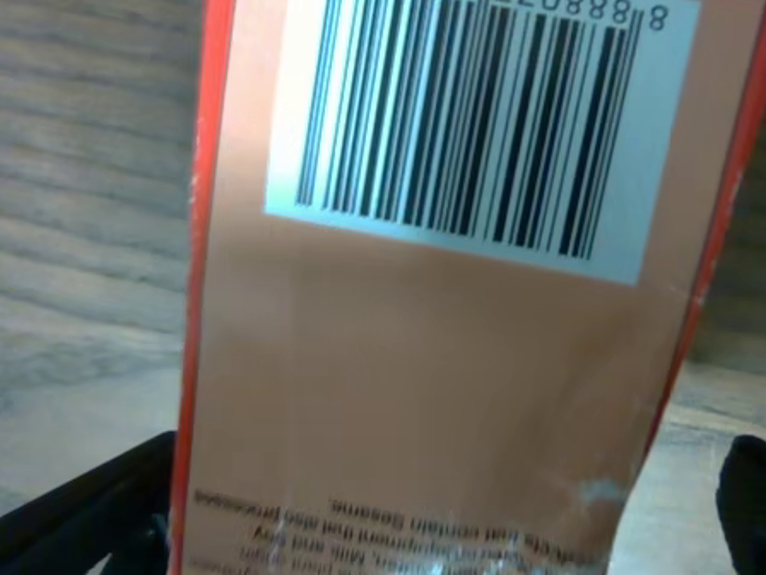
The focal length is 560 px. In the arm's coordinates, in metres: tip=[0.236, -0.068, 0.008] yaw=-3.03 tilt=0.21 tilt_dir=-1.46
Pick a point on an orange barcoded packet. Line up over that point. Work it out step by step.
Orange barcoded packet: pixel (479, 118)
Going straight down, the gripper lands at: (451, 405)
Error right in the image ≈ 0.003 m
Error up in the image ≈ 0.057 m
Image right, in the arm's axes = (cos(yaw), sin(yaw)) = (cos(-3.03), sin(-3.03)) = (-0.994, -0.111)
Image up, in the arm's axes = (-sin(yaw), cos(yaw)) = (0.111, -0.994)
Move = error right * image right + error up * image up = 0.003 * (-0.994, -0.111) + 0.057 * (0.111, -0.994) = (0.003, -0.057) m
Goal = tip + move = (0.236, -0.068) + (0.003, -0.057) = (0.239, -0.125) m
Distance to move = sqrt(0.003^2 + (-0.057)^2) = 0.057 m
Lined up before the move (within 0.02 m)? 0.057 >= 0.02, so no
